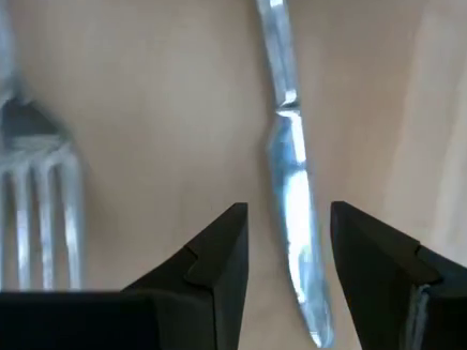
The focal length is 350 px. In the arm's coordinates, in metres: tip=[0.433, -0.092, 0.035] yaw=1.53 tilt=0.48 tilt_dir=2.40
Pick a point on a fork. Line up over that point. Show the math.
Fork: at (29, 151)
Spot straight below the gripper: (253, 206)
Error right in the image ≈ -0.081 m
Error up in the image ≈ 0.022 m
Image right, in the arm's axes = (cos(yaw), sin(yaw)) = (cos(1.53), sin(1.53)) = (0.041, 0.999)
Image up, in the arm's axes = (-sin(yaw), cos(yaw)) = (-0.999, 0.041)
Move = error right · image right + error up · image up = -0.081 · (0.041, 0.999) + 0.022 · (-0.999, 0.041) = (-0.025, -0.080) m
Target = tip + move = (0.433, -0.092) + (-0.025, -0.080) = (0.408, -0.172) m
Length of the move = √((-0.025)² + (-0.080)²) = 0.084 m
Lined up to begin with (within 0.02 m)? 0.084 ≥ 0.02, so no
